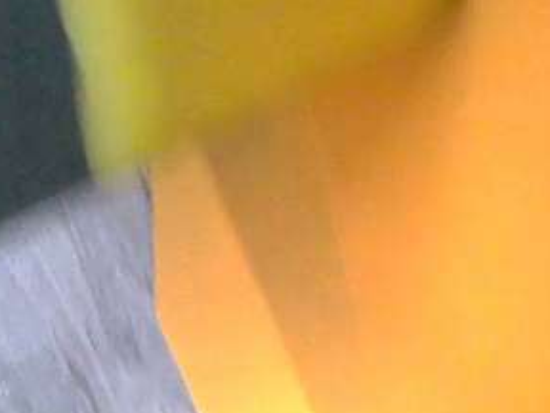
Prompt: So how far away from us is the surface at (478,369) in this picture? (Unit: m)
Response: 0.078m

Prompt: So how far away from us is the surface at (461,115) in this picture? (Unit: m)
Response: 0.077m

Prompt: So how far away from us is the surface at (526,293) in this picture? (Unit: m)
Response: 0.072m

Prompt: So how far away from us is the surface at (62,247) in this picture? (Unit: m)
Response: 0.164m

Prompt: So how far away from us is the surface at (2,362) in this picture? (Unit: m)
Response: 0.207m

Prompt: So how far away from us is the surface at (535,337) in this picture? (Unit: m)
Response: 0.071m

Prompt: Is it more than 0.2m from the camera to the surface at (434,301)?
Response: No

